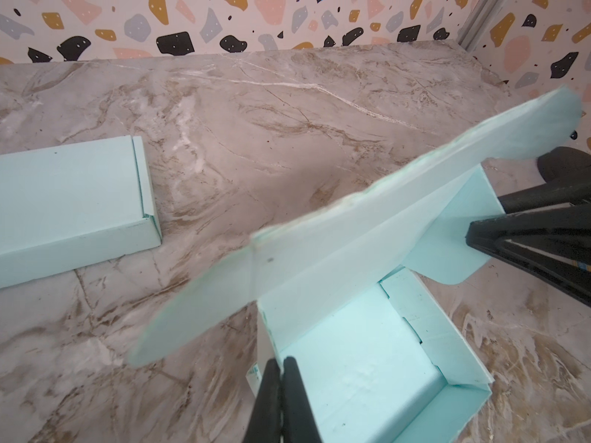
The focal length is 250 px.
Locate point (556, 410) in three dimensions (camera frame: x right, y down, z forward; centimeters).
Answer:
(23.2, 15.8, 23.0)

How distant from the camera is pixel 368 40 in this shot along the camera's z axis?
1.844ft

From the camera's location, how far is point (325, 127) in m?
0.380

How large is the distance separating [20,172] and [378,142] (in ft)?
1.342

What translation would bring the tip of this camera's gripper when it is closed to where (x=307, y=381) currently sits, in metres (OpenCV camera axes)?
(0.016, 0.068, 0.109)

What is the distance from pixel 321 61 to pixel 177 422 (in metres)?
0.534

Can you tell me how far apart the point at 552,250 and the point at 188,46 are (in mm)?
530

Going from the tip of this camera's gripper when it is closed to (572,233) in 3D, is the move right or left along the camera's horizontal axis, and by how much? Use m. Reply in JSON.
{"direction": "right", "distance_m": 0.134}

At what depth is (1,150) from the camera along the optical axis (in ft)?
0.869

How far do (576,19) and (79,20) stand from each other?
0.839m

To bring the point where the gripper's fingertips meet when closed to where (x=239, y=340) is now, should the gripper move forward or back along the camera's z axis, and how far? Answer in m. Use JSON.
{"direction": "forward", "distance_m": 0.119}

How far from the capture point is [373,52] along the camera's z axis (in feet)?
1.743

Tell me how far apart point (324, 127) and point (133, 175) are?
10.41 inches

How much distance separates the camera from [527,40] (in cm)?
56.9

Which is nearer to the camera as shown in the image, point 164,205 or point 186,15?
point 164,205

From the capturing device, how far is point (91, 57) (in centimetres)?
39.0

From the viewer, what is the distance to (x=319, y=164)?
0.339 metres

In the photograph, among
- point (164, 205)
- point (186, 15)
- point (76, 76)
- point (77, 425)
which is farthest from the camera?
point (186, 15)

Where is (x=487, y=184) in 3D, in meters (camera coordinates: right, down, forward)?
(0.101, -0.018, 0.140)

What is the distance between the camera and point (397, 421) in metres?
0.203

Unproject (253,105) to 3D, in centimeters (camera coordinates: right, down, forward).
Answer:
(-6.5, -16.3, 38.0)

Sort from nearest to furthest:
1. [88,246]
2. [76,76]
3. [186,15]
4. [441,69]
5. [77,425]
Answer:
1. [77,425]
2. [88,246]
3. [76,76]
4. [186,15]
5. [441,69]

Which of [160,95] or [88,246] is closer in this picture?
[88,246]

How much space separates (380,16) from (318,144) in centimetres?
36.4

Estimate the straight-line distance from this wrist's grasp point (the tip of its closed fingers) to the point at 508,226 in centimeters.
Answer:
13.5

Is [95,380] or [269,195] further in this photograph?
[269,195]

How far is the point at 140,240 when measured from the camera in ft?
0.734
